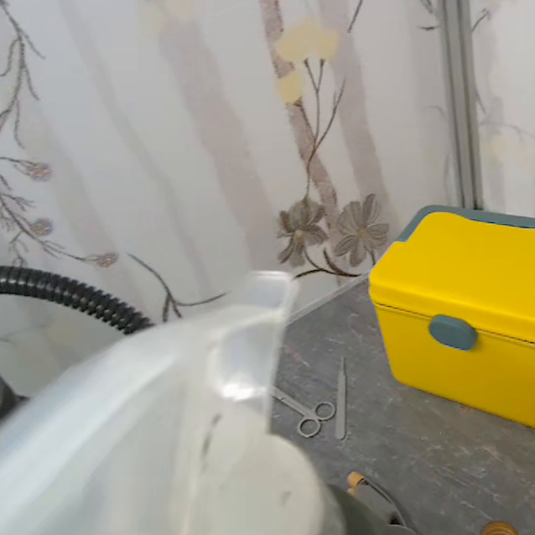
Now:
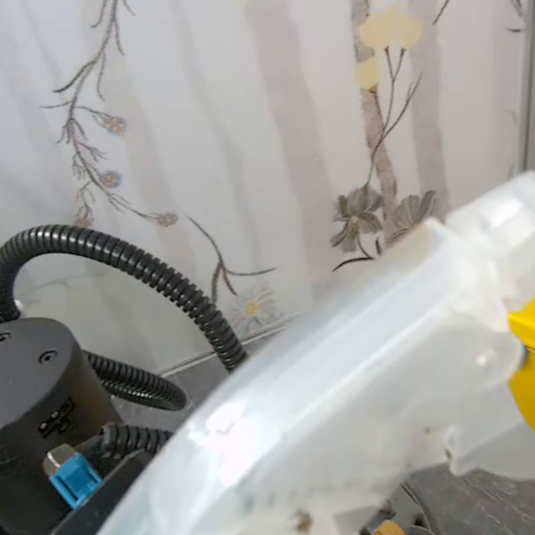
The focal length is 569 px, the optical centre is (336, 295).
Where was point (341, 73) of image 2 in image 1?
[264, 90]
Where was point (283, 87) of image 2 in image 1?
[207, 111]
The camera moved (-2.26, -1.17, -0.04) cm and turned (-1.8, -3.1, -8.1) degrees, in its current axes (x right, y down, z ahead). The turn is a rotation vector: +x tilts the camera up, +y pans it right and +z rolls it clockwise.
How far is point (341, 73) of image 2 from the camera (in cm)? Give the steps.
Match in image 1: (264, 90)
Lens distortion: small, but non-square pixels can throw off triangulation
Estimated depth ≈ 72.4 cm
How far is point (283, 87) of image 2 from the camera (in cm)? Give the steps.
Match in image 1: (207, 111)
Lens distortion: small, but non-square pixels can throw off triangulation
Estimated depth ≈ 70.6 cm
